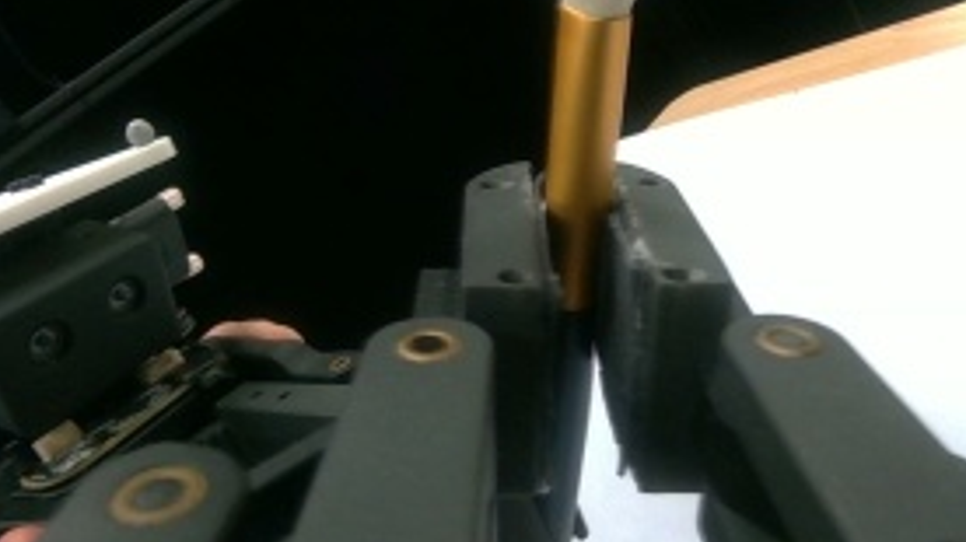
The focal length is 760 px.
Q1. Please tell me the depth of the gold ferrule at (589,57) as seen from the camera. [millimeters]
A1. In this image, the depth of the gold ferrule at (589,57) is roughly 97 mm.

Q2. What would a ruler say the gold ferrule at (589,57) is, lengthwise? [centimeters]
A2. Judging from the image, the gold ferrule at (589,57) is about 3.9 cm long.

